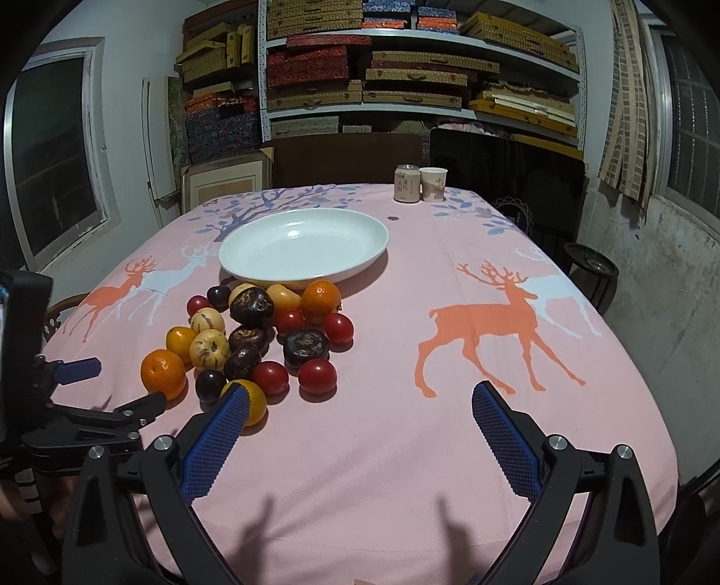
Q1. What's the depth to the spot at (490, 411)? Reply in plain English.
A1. The spot at (490, 411) has a depth from the camera of 3.5 in.

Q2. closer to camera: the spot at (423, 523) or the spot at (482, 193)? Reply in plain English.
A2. Between the spot at (423, 523) and the spot at (482, 193), the one that comes first in depth is the spot at (423, 523).

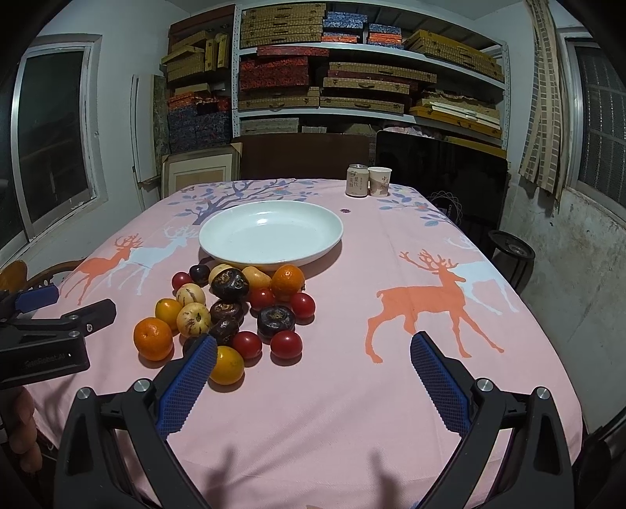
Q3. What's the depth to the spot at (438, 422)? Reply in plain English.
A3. The spot at (438, 422) has a depth from the camera of 6.4 in.

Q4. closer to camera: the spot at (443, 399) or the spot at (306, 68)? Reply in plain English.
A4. Between the spot at (443, 399) and the spot at (306, 68), the one that comes first in depth is the spot at (443, 399).

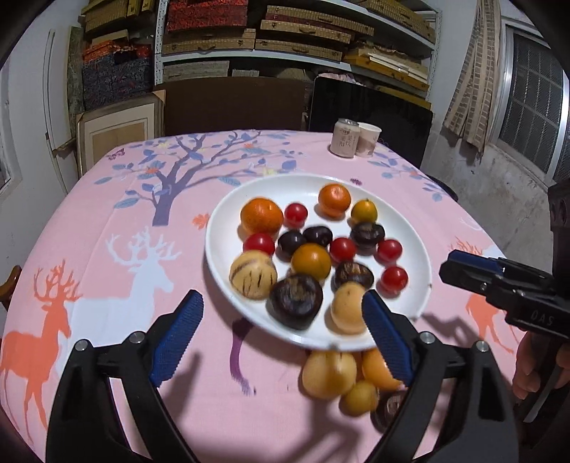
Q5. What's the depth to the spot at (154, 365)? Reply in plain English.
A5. The spot at (154, 365) has a depth from the camera of 2.3 in.

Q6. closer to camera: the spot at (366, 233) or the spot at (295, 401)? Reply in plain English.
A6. Between the spot at (366, 233) and the spot at (295, 401), the one that comes first in depth is the spot at (295, 401).

